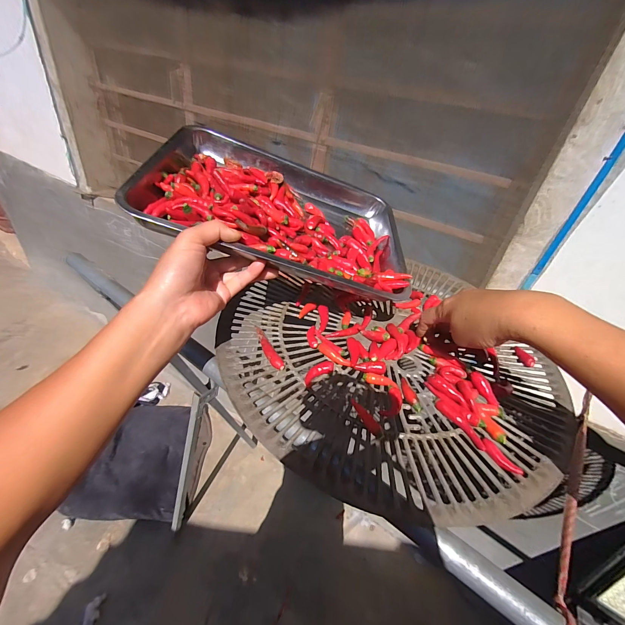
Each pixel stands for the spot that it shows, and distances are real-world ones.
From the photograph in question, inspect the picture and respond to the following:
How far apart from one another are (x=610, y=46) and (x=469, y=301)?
52.7 centimetres

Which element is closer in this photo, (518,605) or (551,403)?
(518,605)

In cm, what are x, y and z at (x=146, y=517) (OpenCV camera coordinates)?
(-70.0, 86.8, 127.1)

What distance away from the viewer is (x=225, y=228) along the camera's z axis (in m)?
0.299

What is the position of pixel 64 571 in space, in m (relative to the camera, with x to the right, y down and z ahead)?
(-0.943, 0.984, 1.140)

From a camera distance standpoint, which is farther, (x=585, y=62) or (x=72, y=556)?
(x=72, y=556)

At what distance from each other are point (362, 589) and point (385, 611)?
104mm

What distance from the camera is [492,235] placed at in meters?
0.773

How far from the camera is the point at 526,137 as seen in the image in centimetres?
59.5

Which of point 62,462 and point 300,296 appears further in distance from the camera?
point 300,296

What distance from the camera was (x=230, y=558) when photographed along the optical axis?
3.962ft

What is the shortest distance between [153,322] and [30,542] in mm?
1580

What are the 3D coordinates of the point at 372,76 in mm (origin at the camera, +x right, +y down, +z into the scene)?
(137, -544, 692)

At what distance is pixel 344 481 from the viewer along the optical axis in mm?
260

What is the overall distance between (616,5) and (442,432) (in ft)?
2.150

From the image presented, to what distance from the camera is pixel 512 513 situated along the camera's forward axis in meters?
0.256

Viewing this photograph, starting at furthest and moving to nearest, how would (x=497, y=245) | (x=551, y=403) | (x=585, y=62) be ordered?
(x=497, y=245) → (x=585, y=62) → (x=551, y=403)

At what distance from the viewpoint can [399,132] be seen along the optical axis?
26.72 inches

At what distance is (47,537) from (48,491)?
4.893ft

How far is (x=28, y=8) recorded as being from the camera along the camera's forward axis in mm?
1086

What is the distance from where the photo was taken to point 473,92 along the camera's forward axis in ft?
1.911

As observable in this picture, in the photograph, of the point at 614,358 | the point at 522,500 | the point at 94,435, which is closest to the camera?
the point at 614,358

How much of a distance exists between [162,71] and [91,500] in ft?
5.656
